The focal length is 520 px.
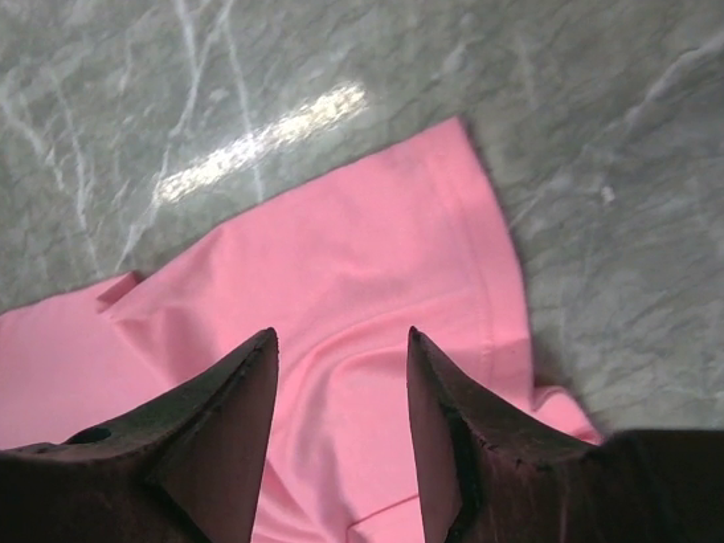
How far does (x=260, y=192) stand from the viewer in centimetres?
25.1

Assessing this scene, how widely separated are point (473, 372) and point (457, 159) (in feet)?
0.341

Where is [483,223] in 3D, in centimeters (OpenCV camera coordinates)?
(5.4, -2.1, 23.0)

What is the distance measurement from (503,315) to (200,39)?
18.6 cm

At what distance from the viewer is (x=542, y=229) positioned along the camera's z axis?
0.225 meters

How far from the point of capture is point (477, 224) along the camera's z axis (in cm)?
23.1

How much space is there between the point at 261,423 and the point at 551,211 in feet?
0.510

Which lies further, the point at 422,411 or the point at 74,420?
the point at 74,420

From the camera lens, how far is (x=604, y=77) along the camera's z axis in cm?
20.0

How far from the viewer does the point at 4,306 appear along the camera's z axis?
31.7 centimetres

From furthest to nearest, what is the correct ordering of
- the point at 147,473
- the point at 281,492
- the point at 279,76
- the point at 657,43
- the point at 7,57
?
the point at 281,492 > the point at 7,57 > the point at 279,76 > the point at 657,43 > the point at 147,473

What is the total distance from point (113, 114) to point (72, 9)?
0.159 ft

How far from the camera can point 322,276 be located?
258 mm

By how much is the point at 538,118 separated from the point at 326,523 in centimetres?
25.6

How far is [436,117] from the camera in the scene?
0.220m

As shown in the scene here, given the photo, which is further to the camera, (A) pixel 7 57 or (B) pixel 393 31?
(A) pixel 7 57

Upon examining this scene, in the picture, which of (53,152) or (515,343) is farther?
(53,152)

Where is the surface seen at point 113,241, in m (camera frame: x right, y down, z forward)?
(-0.135, -0.016, 0.281)

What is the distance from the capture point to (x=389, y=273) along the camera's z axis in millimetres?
249

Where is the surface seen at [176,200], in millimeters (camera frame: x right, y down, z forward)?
(-94, -36, 263)

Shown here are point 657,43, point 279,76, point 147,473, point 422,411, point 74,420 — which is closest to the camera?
point 147,473

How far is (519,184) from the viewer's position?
0.725ft
